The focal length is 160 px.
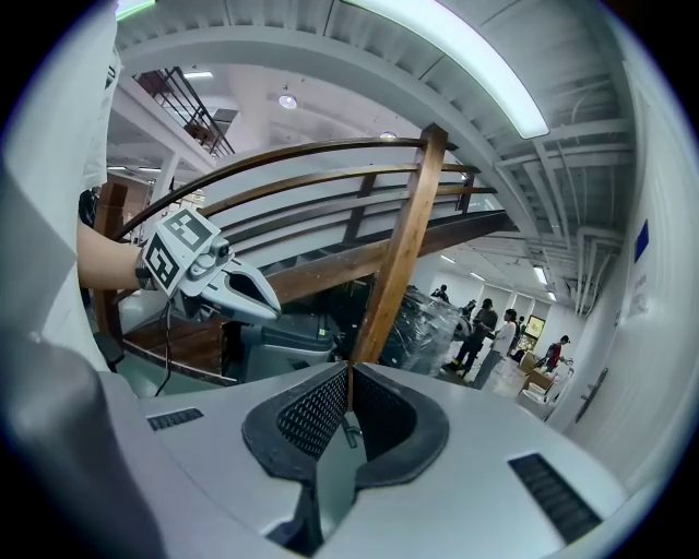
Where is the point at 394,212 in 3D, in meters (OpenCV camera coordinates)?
(0.708, -1.112, 2.456)

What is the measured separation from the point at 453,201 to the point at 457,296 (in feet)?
9.910

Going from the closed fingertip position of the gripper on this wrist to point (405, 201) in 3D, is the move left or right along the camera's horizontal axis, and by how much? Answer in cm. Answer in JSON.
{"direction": "right", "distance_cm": 37.3}

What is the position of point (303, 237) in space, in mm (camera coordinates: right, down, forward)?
(-647, -617, 2177)

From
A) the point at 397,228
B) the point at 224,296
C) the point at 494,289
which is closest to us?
the point at 224,296

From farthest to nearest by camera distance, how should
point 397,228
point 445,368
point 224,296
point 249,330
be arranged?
point 445,368 → point 397,228 → point 249,330 → point 224,296

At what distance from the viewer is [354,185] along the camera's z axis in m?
2.182

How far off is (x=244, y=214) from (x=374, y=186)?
184.7 cm

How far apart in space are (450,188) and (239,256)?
96.76 inches

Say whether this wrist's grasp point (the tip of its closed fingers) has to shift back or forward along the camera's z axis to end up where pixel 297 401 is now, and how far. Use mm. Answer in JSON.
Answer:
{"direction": "back", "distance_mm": 48}

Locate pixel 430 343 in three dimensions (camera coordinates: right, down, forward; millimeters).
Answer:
(752, 571, 1401)

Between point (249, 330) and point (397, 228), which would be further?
point (397, 228)

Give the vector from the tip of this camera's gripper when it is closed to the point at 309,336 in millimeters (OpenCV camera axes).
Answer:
(-230, 266, 818)

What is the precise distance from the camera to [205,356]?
899mm

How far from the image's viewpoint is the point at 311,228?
2.181 metres

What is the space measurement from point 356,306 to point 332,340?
2.061 feet

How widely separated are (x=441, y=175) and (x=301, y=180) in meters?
3.003

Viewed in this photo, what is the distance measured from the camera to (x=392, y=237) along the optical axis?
1.056 m

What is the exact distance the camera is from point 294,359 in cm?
90.0

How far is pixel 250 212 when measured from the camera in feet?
6.115

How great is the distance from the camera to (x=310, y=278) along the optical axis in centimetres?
101.5

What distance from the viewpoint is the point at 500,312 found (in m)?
4.163

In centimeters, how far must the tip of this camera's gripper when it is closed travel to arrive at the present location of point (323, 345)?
91.4

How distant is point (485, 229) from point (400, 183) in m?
1.482

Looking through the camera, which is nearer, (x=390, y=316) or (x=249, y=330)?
(x=249, y=330)

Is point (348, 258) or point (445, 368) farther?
point (445, 368)

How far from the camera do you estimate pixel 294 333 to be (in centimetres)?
90.2
